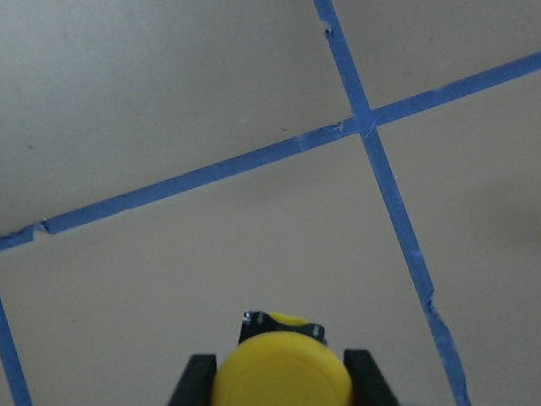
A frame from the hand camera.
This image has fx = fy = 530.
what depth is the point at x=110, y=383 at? The scene depth at the point at x=110, y=383 is 12.1 in.
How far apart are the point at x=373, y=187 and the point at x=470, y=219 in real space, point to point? The straight-line distance between the point at x=373, y=187 and the point at x=470, y=219 is 2.3 in.
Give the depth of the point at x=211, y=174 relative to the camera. The camera sees the point at x=211, y=174 at a depth of 12.3 in.
